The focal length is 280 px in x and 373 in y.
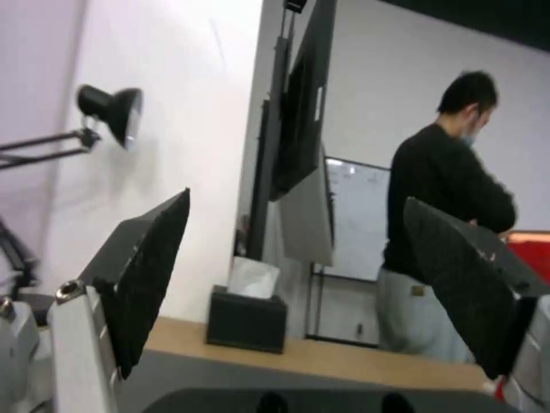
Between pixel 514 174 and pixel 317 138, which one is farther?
pixel 514 174

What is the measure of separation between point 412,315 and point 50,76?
1.485 m

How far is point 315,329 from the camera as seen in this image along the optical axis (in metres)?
2.856

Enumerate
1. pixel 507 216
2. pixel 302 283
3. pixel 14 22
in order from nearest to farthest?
1. pixel 14 22
2. pixel 507 216
3. pixel 302 283

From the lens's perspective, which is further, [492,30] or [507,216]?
[492,30]

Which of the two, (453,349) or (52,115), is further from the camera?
(453,349)

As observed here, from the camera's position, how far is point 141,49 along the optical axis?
0.836 metres

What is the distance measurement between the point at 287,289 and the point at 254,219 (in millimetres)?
2083

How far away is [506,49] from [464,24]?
0.624 meters

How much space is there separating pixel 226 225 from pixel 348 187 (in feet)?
7.620

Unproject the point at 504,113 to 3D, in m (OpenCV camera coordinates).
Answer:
(2.859, -0.890, 3.410)

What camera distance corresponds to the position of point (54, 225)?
773 mm

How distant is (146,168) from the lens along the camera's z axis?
2.700 ft

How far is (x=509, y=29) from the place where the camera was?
11.466ft

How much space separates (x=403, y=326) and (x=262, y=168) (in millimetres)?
855

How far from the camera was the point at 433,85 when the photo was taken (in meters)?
3.334

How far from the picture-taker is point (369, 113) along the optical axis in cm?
320.9

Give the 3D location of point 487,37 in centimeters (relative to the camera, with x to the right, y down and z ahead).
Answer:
(270.5, -162.5, 347.6)

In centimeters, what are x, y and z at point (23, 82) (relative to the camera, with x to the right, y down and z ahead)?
(-69.5, -26.4, 76.6)

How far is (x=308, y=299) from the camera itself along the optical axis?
9.642 ft

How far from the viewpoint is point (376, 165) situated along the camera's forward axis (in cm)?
305.7

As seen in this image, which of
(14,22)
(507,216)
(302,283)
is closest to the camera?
(14,22)

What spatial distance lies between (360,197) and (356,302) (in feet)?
2.798
